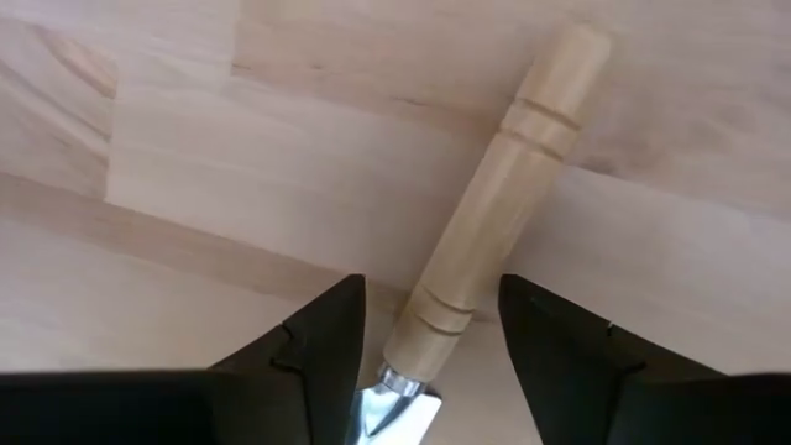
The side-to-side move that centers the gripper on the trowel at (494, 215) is 1.4 centimetres right.
